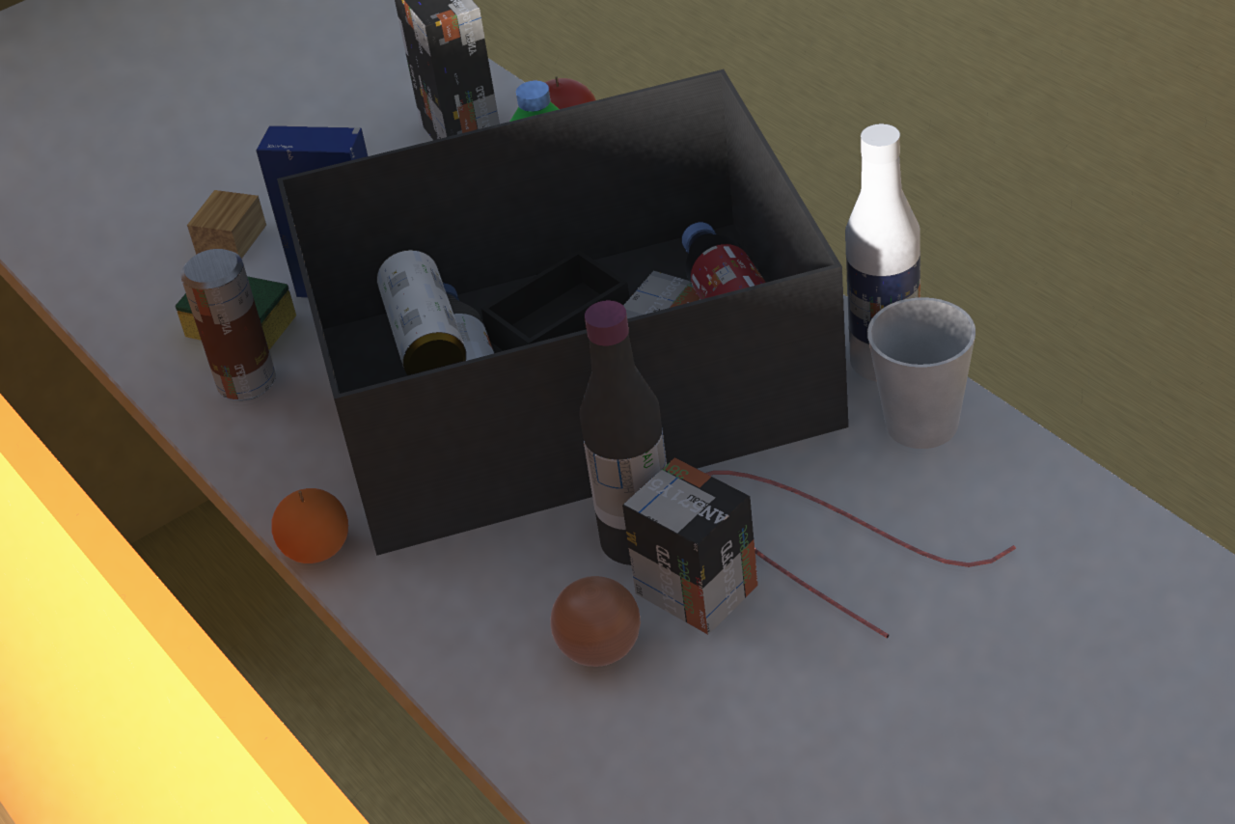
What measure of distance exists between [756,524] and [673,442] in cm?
9.5

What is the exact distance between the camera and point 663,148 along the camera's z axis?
1791mm

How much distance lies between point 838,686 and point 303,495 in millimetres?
449

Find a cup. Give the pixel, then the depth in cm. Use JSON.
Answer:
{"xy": [921, 390], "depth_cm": 157.2}

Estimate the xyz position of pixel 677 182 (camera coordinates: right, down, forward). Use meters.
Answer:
(0.055, -0.208, 1.820)

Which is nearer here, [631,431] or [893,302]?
[631,431]

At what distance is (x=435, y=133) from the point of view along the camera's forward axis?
2007 millimetres

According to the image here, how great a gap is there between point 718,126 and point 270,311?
433mm

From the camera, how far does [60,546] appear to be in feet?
3.397

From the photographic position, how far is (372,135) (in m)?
2.046

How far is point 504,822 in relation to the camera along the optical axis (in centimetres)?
242.0

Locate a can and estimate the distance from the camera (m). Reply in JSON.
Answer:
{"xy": [229, 324], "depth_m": 1.700}

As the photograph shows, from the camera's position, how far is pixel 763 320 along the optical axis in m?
1.555

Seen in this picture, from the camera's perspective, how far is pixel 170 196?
78.95 inches

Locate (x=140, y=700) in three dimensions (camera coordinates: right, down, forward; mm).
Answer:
(-255, 154, 1072)

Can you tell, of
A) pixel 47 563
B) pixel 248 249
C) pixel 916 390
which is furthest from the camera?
pixel 248 249

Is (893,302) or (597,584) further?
(893,302)

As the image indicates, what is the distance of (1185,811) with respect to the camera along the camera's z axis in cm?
134.6

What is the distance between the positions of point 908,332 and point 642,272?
0.988 ft
